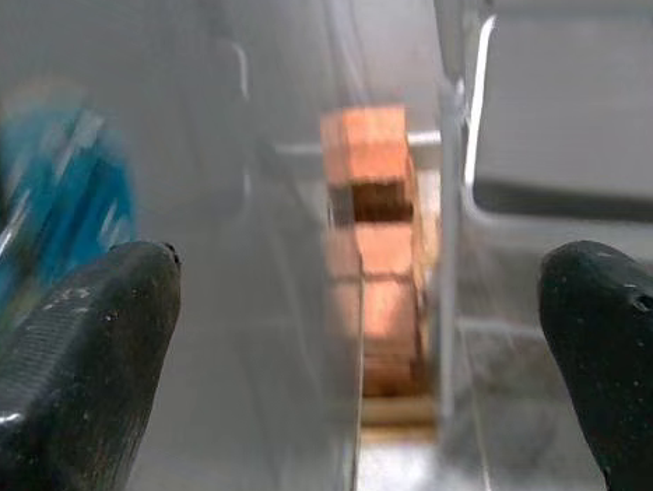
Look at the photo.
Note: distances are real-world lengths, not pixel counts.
How far is the spot at (x=404, y=178) to the spot at (x=58, y=363)? Reply in plain English.

Around 0.830 m.

Find the depth of the spot at (x=58, y=363). Reply in plain English.

It's 0.064 m away.

From the camera's point of view, which is nearer: the spot at (x=553, y=293) or the spot at (x=474, y=479)? Reply in plain English.

Closer: the spot at (x=553, y=293)

How much distance separates the camera from the spot at (x=463, y=225)? Reply in plain English.

About 0.594 m from the camera.

Estimate the distance that separates the spot at (x=553, y=293) and the spot at (x=474, y=479). Reply in plain English.

It comes to 0.754 m.

Could you estimate how far the spot at (x=404, y=178) is from the camera? Reply in plain English.

The depth is 0.872 m.

Which sits further from the lens, the spot at (x=606, y=409) or the spot at (x=497, y=133)? Reply in plain English.

The spot at (x=497, y=133) is deeper.

